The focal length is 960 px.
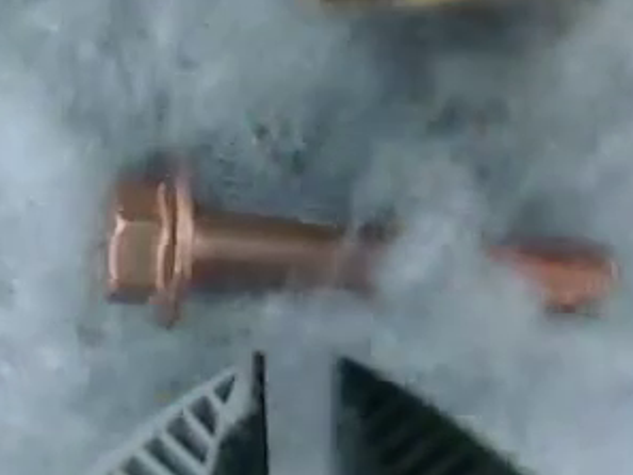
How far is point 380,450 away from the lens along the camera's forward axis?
0.353ft

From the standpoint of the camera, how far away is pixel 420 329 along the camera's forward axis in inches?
5.51

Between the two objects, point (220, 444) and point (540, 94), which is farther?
point (540, 94)

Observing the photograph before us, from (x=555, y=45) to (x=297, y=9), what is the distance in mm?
38

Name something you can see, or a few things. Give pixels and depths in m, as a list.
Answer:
- copper bolt [331, 256]: 0.135 m

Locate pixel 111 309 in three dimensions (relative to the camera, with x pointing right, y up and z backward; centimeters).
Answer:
(-2.8, -1.0, -13.4)

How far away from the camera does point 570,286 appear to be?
14.1 cm

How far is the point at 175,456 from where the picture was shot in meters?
0.11

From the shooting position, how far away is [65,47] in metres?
0.13

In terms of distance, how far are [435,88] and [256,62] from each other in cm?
2.6

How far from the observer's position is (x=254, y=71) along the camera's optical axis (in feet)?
0.44

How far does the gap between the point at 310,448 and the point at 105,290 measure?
3.7 cm

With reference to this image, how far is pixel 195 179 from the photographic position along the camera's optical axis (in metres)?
0.13

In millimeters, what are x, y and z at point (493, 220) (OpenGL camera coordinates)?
(26, 3, -140)

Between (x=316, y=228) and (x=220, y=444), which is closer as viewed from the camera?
(x=220, y=444)

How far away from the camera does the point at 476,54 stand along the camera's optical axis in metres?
0.14

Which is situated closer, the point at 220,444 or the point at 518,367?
the point at 220,444
